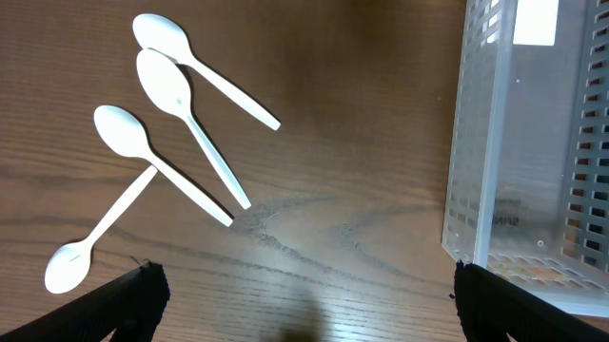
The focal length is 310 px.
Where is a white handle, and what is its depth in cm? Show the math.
Pixel: (183, 183)
Edges: (150, 157), (230, 224)
Apparent size = sqrt((230 - 150)^2 + (224 - 157)^2) = 104 px
Real size: about 9.8 cm
Depth = focal length * real size / apparent size = 310 * 9.8 / 104 = 29.2 cm
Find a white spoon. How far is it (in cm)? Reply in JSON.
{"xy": [68, 265], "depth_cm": 29.9}
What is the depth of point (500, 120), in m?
0.20
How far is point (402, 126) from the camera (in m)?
0.28
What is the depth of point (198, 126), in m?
0.29
